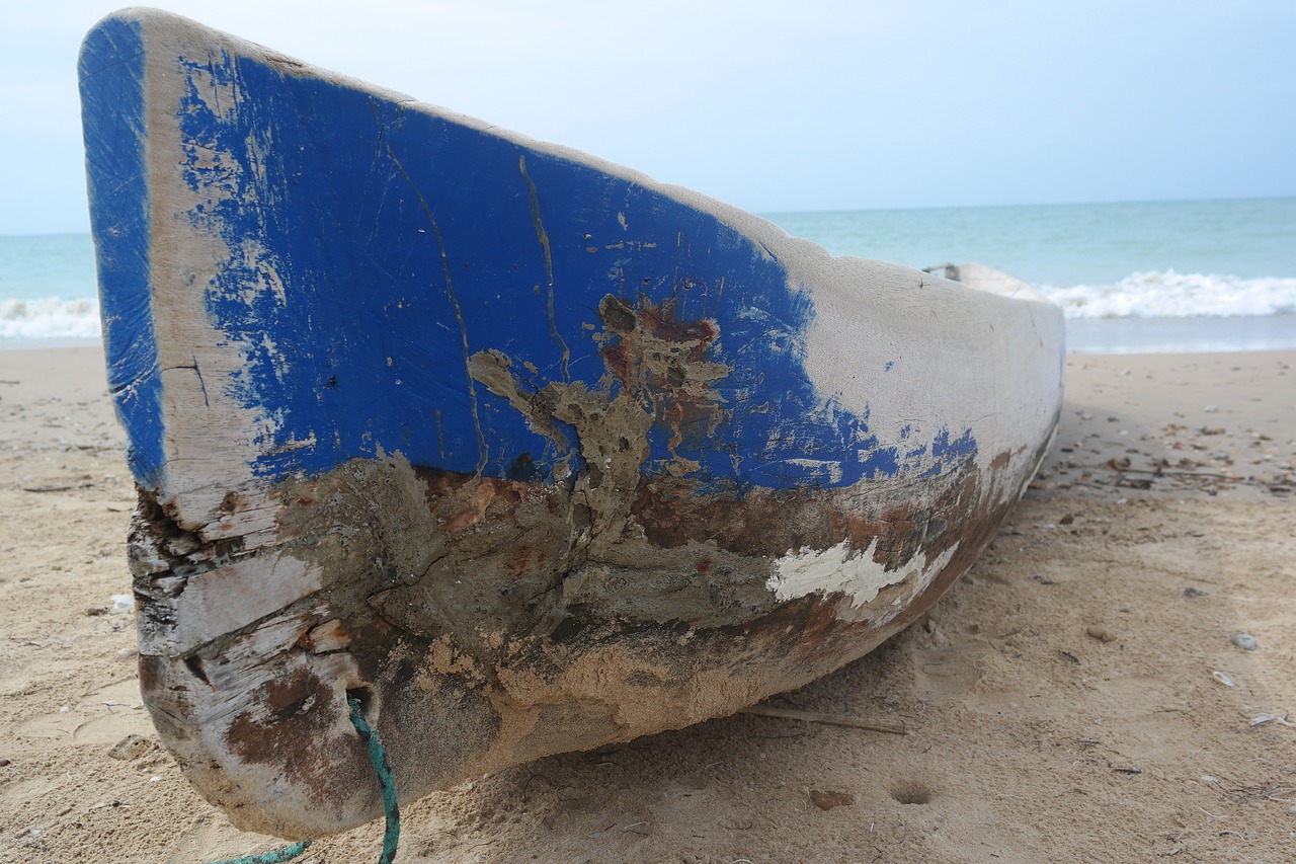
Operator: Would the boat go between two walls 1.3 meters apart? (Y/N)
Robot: Y
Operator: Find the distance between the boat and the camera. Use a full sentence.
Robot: The camera is separated from the boat by 1.46 meters.
